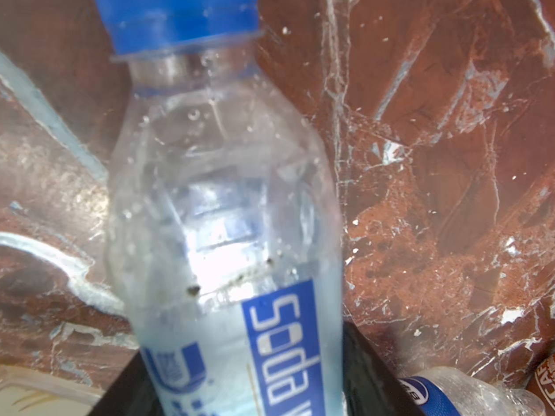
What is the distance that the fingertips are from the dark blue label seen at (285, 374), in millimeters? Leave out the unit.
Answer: 28
